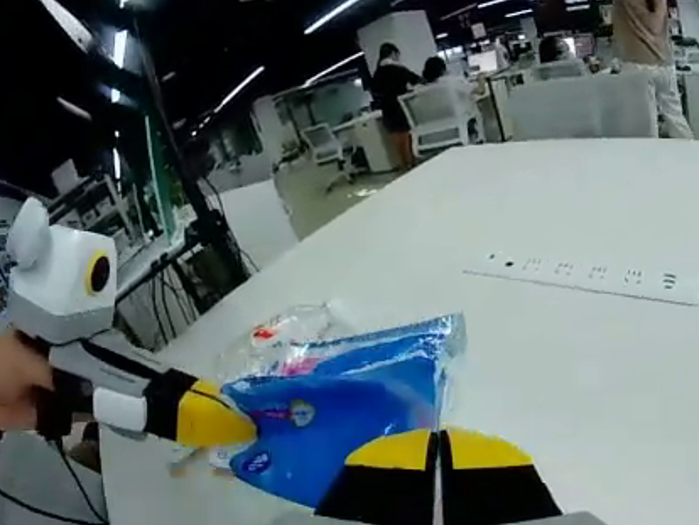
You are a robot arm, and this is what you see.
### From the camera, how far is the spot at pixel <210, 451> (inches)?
13.3 inches.

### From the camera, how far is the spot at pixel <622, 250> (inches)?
12.9 inches.

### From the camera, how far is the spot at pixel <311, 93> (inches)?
202.1 inches.

